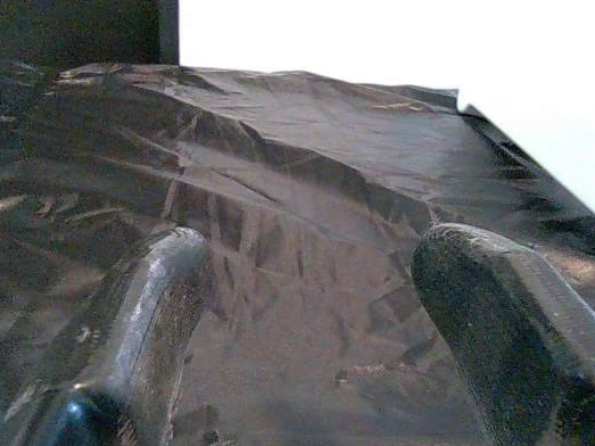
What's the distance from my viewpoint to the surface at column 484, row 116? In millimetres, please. I'd say 573 millimetres.
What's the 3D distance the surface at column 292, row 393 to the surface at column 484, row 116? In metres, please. 0.489 metres or so.
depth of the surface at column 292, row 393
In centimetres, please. Around 18.8 centimetres.
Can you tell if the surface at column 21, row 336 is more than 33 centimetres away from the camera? no
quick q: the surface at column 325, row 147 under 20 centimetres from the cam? no
